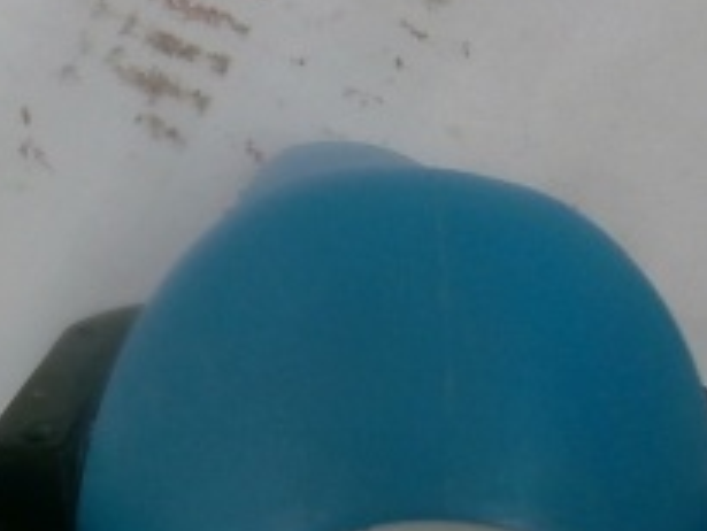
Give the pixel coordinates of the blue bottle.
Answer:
[401, 349]

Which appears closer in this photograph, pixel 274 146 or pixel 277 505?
pixel 277 505

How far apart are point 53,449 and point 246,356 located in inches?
0.93

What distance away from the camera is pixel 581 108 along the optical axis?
0.223 meters

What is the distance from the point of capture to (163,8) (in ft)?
0.681

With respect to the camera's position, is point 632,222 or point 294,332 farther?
point 632,222

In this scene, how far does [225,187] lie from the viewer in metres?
0.216

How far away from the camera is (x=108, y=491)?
69 mm

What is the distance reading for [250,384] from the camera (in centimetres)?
6.9

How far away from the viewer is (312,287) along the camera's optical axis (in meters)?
0.073

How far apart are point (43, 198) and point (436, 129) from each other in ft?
0.378

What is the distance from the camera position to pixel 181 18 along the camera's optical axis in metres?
0.208

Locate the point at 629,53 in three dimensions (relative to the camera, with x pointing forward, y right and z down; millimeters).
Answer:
(223, 76, -59)

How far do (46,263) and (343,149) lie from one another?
93 mm

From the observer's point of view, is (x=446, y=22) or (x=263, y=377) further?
(x=446, y=22)

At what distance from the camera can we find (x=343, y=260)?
7.4 centimetres

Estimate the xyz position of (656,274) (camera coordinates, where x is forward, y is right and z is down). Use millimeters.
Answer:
(232, 89, 3)
